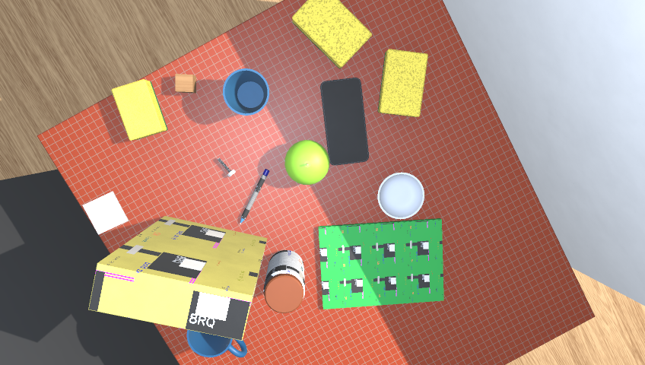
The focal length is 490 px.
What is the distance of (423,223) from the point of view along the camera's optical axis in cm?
86.0

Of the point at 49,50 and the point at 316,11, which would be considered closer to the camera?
the point at 316,11

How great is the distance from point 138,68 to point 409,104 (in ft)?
3.74

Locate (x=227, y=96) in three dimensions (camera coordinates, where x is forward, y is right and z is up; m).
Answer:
(0.765, -0.147, 0.133)

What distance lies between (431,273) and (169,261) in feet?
1.53

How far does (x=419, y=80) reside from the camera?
2.665 ft

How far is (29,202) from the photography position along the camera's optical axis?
1.13m

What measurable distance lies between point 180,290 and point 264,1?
128.3cm

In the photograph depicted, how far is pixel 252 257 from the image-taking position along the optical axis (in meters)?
0.72

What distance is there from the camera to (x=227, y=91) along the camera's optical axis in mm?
764

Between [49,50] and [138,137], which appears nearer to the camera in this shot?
[138,137]

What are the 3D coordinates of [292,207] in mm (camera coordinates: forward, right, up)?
(855, -52, -44)

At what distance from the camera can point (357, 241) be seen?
0.86 meters

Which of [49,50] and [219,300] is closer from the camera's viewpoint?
[219,300]

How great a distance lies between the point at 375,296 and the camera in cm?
87.2

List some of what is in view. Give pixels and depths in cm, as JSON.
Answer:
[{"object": "box", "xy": [182, 277], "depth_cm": 57.5}, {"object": "book", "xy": [381, 263], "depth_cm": 86.5}, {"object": "sponge", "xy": [332, 29], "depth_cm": 78.8}, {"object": "bowl", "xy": [401, 195], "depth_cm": 85.8}]

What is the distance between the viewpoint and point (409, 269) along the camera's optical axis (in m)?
0.87

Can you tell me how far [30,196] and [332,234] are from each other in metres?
0.76
